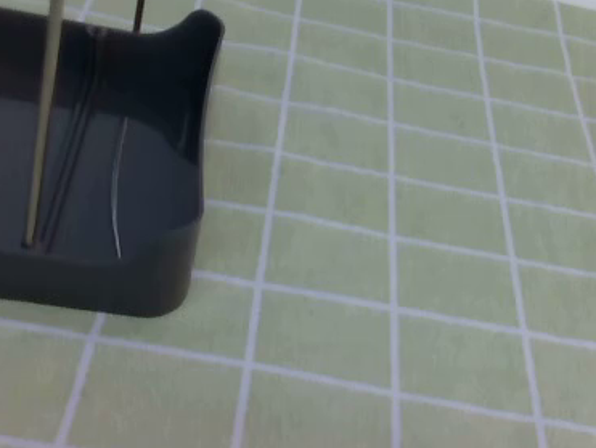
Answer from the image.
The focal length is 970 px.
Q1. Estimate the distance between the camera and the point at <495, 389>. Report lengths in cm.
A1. 33.6

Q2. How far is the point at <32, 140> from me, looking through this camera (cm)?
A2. 37.9

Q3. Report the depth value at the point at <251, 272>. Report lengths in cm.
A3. 35.3

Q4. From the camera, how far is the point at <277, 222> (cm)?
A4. 37.6

